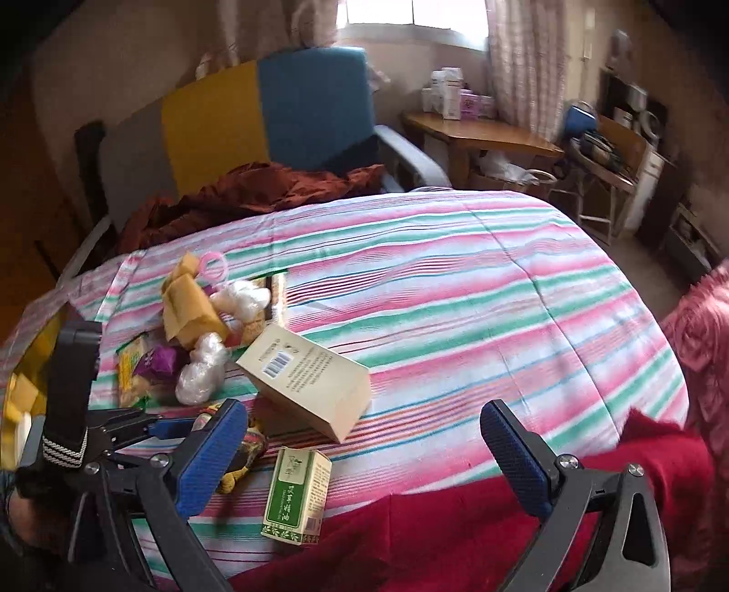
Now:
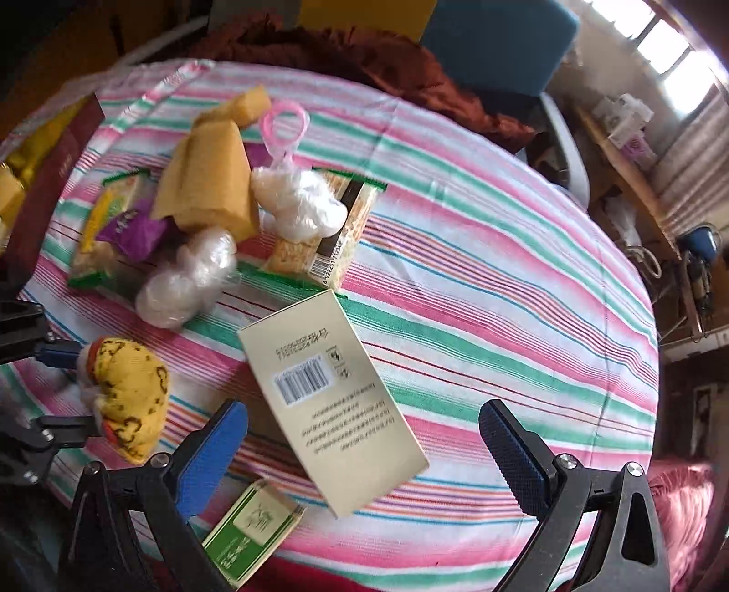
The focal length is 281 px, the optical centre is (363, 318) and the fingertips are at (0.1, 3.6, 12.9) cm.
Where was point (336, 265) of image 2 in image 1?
[278, 320]
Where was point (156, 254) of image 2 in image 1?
[176, 369]
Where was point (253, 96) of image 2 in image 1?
[187, 258]
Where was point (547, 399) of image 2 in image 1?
[472, 313]
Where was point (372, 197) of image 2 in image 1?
[282, 279]
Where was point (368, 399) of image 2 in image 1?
[313, 355]
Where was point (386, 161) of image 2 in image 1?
[282, 256]
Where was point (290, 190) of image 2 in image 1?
[233, 293]
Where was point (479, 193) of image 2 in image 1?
[350, 235]
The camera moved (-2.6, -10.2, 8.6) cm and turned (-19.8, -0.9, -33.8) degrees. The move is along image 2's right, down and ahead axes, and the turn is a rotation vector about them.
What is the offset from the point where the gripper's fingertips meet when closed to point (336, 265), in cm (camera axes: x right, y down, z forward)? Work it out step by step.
In image 1: (278, 320)
Lens distortion: small
Without the rotation = (278, 320) rotated by (19.8, 0.9, 33.8) degrees = (319, 173)
Parallax in y = 173 - 265 = -92 px
Pixels from centre = 173 - 318 = -145 px
Depth = (focal length * move down - pixels from centre * move ahead) / parallax = (281 * (-10.2) - (-145) * 8.6) / (-92) = (-2866.2 - (-1247)) / (-92) = -1619.2 / (-92) = 17.6 cm
Right of the camera = (x - centre x) * depth / focal length = (336 - 363) * 17.6 / 281 = -1.7 cm
Down from the camera = (y - centre y) * depth / focal length = (265 - 318) * 17.6 / 281 = -3.3 cm
Offset = (right, down, depth) - fingertips = (-1.7, -3.3, 17.6) - (0.1, 3.6, 12.9) = (-1.8, -6.9, 4.7) cm
Is that point where the fingertips would close? no
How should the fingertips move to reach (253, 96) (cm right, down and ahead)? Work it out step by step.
In image 1: (187, 258)
Lens distortion: too large to triangulate
Depth ≈ 15.2 cm
Right of the camera ≈ -8.4 cm
Down from the camera ≈ -17.1 cm
Offset = (right, down, depth) - fingertips = (-8.4, -17.1, 15.2) - (0.1, 3.6, 12.9) = (-8.5, -20.7, 2.3) cm
Is that point where the fingertips would close? no
